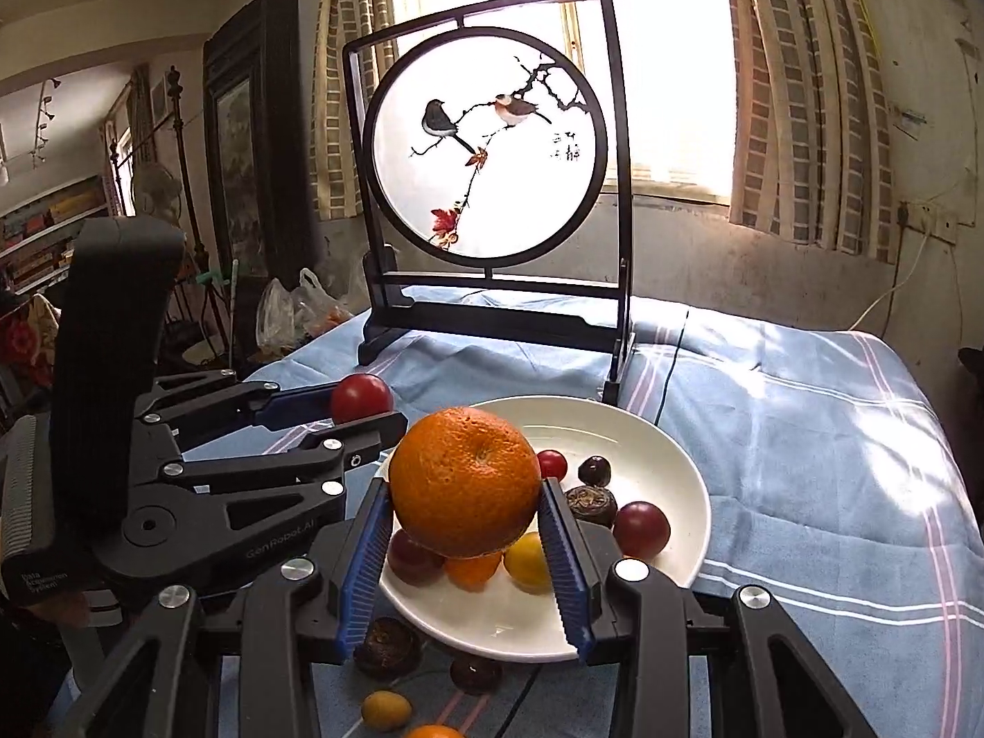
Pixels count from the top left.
Relative to where the plate @ (507, 624) is in the frame, is the orange @ (465, 473) up or down? -> up
Based on the image, is the orange @ (465, 473) more than 1 in across? Reply YES or NO. -> YES
Which direction, right or left, would a robot push the blue striped cloth @ (815, 442) to get it to the orange @ (465, 473)? -> left
Judging by the image, which way, down or up, should the dark wrinkled fruit @ (388, 652) go to reach the orange @ (465, 473)? -> up
